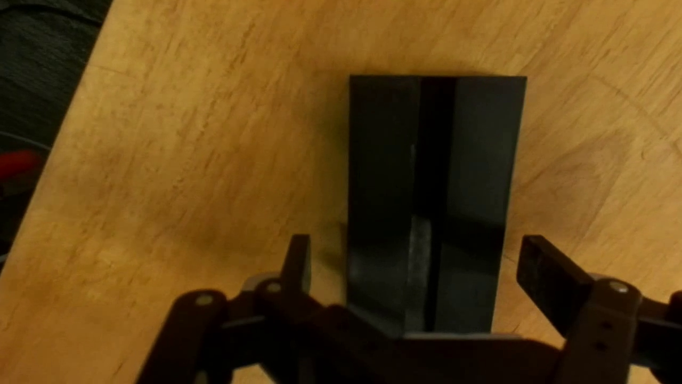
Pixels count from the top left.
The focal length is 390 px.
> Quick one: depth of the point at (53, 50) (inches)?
Approximately 36.7 inches
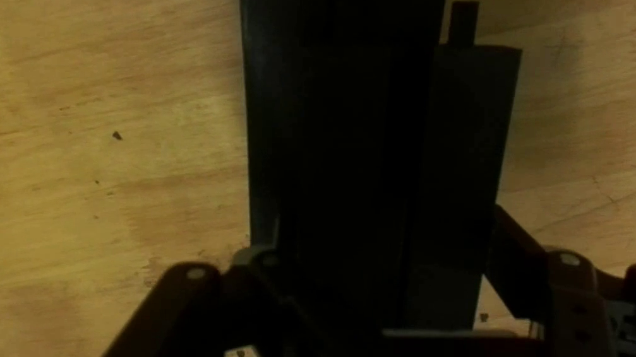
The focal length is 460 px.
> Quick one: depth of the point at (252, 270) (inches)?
Approximately 4.6 inches
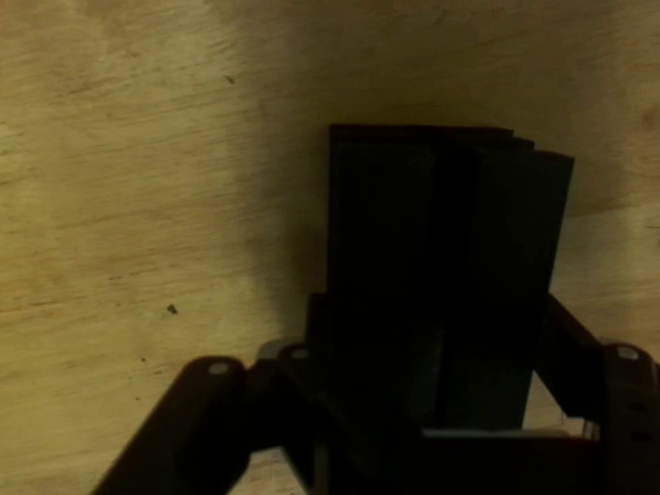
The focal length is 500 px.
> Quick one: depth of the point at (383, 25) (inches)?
Approximately 7.0 inches
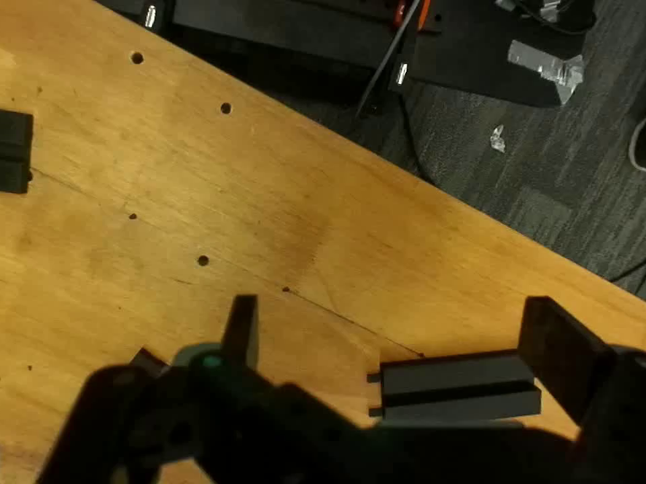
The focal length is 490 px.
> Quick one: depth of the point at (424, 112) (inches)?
Approximately 50.1 inches
